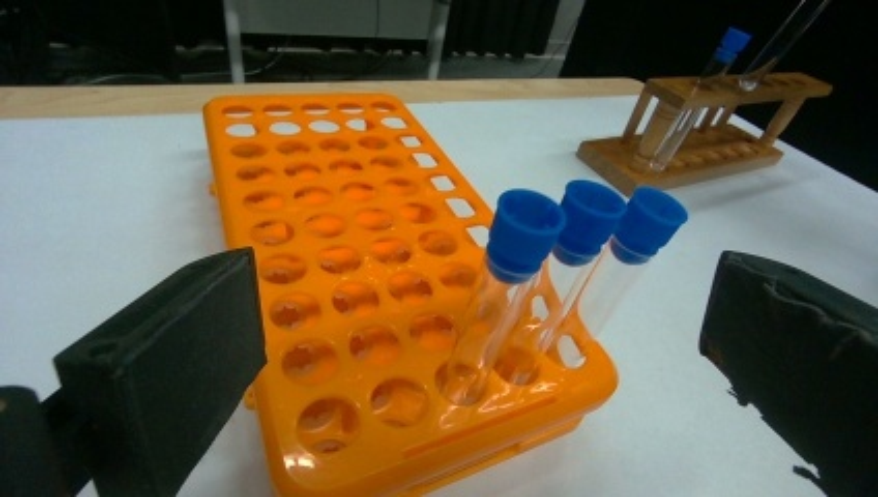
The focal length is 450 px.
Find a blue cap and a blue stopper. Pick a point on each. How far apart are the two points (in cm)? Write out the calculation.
Blue cap: pixel (529, 222), depth ≈ 10.7 cm
Blue stopper: pixel (653, 218), depth ≈ 12.4 cm
Gap across the image ≈ 3.8 cm
Depth gap = 12.4 - 10.7 = 1.7 cm
Distance = √(gap across the image² + depth gap²) = √(3.8² + 1.7²) = 4.2 cm
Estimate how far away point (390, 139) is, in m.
0.267
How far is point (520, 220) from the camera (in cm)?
10.7
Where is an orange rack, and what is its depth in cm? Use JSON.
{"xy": [357, 212], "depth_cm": 21.1}
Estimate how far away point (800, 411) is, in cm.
6.6
